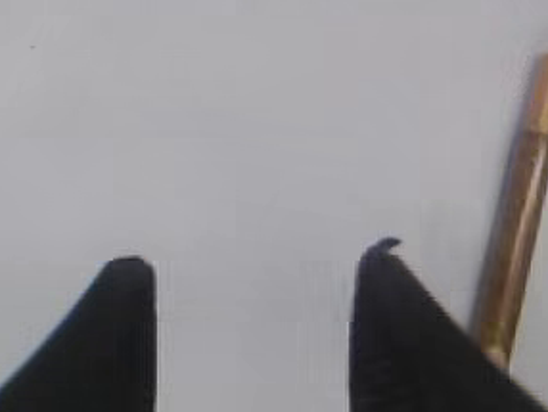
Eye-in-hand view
- I'm wondering how far the spot at [257, 190] is from the spot at [248, 403]. (in centimetres) Leave out the unit.
= 8.0
- Of the spot at [320, 75] and the spot at [456, 388], is the latter farther from the camera?
= no
- How far away does the spot at [127, 326] sit from the point where this was shot, in centimetres? Leave out the unit.
= 10.0
- In this picture, how far from the camera is the spot at [332, 39], in centimetres? Leave out the unit.
= 36.4
- Where along the depth axis is the spot at [248, 403], counting from the camera, in centimetres? Leave out the unit.
= 37.0
